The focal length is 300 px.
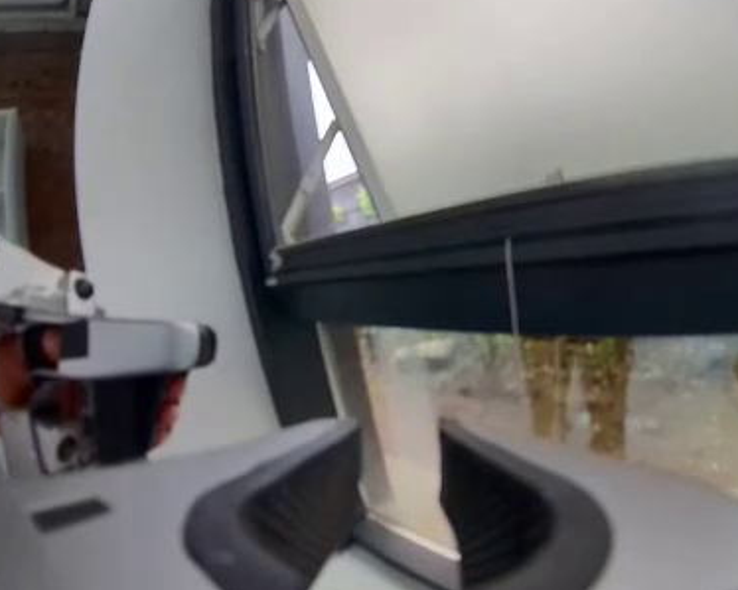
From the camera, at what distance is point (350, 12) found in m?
0.471

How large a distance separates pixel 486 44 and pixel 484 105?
0.109 metres

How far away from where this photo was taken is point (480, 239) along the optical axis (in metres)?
0.245

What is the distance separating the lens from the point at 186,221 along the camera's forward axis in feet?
1.518

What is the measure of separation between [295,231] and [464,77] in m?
0.430

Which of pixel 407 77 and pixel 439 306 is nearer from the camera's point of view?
pixel 439 306

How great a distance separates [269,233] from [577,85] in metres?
0.572

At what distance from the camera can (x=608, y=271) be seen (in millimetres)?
184

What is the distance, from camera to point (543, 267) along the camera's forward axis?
21.8 centimetres

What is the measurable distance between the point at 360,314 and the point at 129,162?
1.459 feet

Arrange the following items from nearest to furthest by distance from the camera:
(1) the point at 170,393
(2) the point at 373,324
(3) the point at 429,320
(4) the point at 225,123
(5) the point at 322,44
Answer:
(1) the point at 170,393 < (3) the point at 429,320 < (2) the point at 373,324 < (4) the point at 225,123 < (5) the point at 322,44

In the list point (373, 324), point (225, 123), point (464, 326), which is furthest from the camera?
point (225, 123)

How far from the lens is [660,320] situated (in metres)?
0.167

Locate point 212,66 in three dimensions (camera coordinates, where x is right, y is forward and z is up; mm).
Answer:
(-323, 465, 451)

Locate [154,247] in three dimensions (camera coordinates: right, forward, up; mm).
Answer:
(-348, 425, 72)

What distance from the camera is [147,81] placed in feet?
1.262

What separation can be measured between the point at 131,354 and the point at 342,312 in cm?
31.2

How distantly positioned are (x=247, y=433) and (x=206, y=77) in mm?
698

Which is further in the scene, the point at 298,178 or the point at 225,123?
the point at 298,178

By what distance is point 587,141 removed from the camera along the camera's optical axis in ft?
1.250

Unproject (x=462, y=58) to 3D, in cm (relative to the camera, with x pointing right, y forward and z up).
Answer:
(16.2, 42.2, 42.3)

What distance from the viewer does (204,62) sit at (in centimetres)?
45.6
